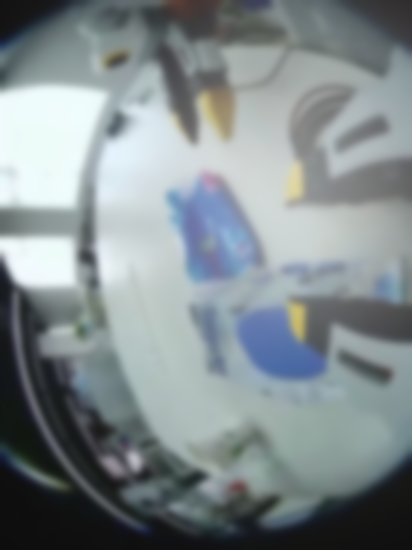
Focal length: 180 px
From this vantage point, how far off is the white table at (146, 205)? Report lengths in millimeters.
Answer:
Measured from the camera, the white table at (146, 205) is 370 millimetres away.
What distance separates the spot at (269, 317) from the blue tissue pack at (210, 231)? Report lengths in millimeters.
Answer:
A straight line from the spot at (269, 317) to the blue tissue pack at (210, 231) would be 111 millimetres long.
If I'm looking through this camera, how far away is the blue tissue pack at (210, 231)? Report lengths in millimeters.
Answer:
The scene depth at the blue tissue pack at (210, 231) is 203 millimetres.
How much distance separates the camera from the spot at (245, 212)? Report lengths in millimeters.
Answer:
From the lens, the spot at (245, 212) is about 184 millimetres away.
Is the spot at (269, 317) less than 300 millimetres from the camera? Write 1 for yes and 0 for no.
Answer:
1
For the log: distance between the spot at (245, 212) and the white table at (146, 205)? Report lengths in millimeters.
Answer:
Taking depth into account, the spot at (245, 212) and the white table at (146, 205) are 266 millimetres apart.
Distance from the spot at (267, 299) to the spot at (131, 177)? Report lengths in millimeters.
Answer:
The estimated distance from the spot at (267, 299) to the spot at (131, 177) is 504 millimetres.
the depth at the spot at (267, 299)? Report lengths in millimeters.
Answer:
The camera sees the spot at (267, 299) at a depth of 162 millimetres.
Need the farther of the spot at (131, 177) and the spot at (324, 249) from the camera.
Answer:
Depth comparison of the spot at (131, 177) and the spot at (324, 249): the farther is the spot at (131, 177).
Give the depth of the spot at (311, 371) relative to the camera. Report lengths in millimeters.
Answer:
The estimated depth of the spot at (311, 371) from the camera is 117 millimetres.
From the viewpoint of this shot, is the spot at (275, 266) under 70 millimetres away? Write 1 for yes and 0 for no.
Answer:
0
